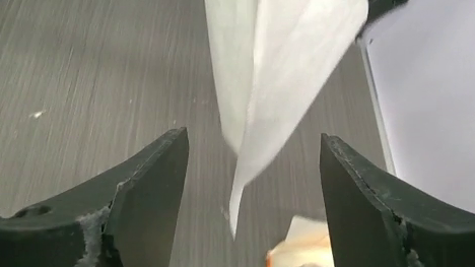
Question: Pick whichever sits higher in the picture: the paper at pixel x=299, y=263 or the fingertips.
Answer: The fingertips.

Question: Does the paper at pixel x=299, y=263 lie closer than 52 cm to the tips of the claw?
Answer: Yes.

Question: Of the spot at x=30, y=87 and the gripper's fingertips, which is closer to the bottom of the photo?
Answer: The gripper's fingertips.

